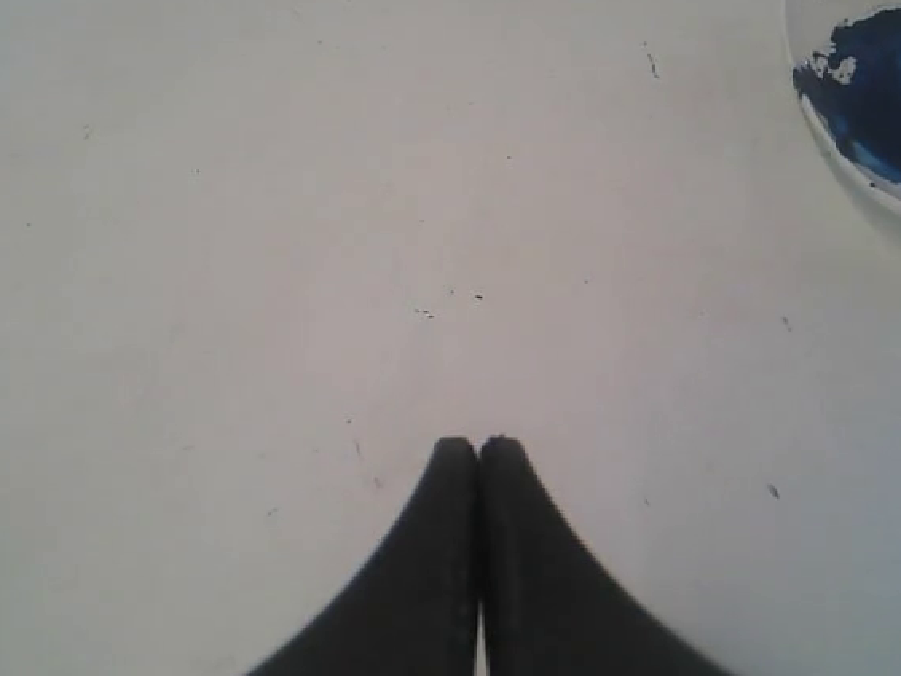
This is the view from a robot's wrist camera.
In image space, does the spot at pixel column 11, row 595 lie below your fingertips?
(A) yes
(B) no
A
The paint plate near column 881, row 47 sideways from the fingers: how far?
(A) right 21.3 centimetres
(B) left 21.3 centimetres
A
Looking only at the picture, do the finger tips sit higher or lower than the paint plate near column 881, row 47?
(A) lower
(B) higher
A
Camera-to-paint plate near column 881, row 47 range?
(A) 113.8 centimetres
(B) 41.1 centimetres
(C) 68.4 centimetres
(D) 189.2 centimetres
B
